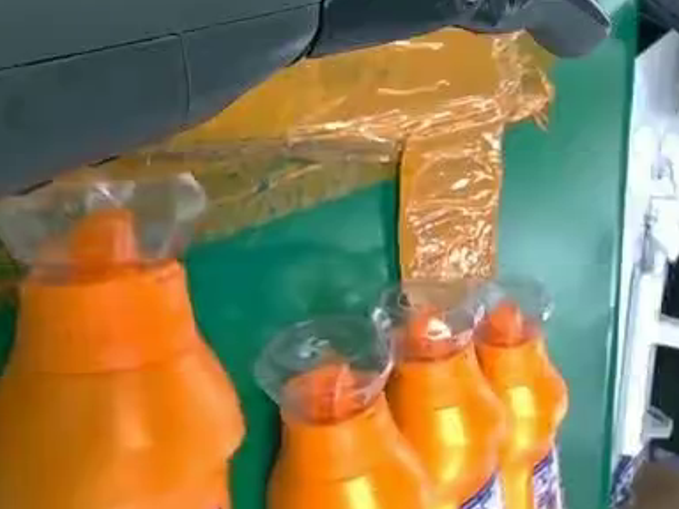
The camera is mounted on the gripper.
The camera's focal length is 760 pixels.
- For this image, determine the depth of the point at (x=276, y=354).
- Estimated at 0.385m.
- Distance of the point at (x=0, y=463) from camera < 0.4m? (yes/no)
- Yes.
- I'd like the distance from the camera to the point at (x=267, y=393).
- That's 0.386m.
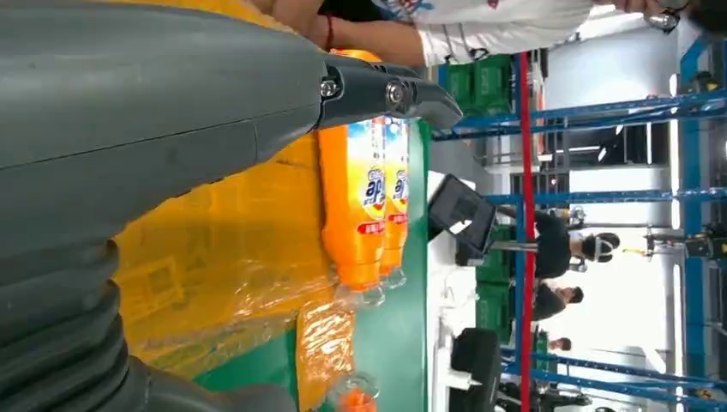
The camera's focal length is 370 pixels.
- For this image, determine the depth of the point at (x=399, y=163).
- Estimated at 0.517m.
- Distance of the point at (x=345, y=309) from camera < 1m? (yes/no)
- Yes.
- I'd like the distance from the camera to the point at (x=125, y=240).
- That's 0.261m.
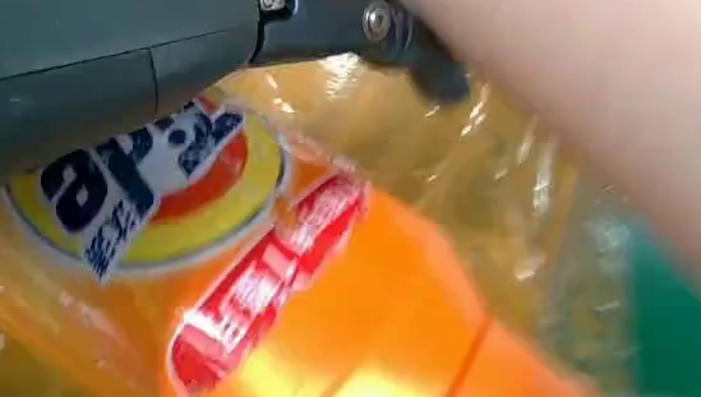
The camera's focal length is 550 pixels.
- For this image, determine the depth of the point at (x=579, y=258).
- Estimated at 0.219m.
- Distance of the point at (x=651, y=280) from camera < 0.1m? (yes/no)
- No.
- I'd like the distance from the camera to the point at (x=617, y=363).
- That's 0.197m.
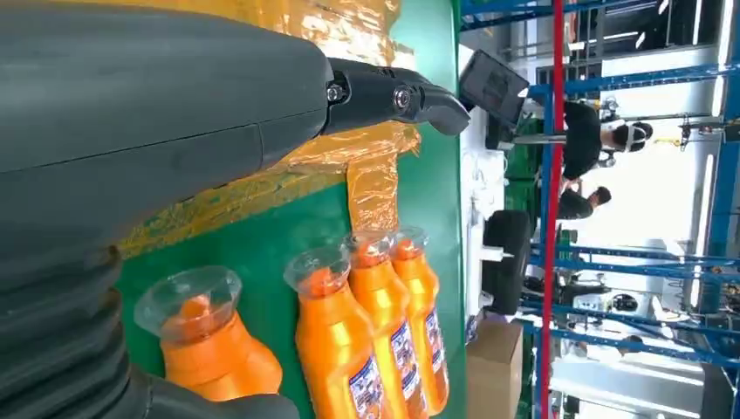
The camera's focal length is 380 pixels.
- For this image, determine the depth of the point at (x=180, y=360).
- Estimated at 0.243m.
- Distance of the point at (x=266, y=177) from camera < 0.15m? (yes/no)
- No.
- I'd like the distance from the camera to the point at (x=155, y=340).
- That's 0.268m.
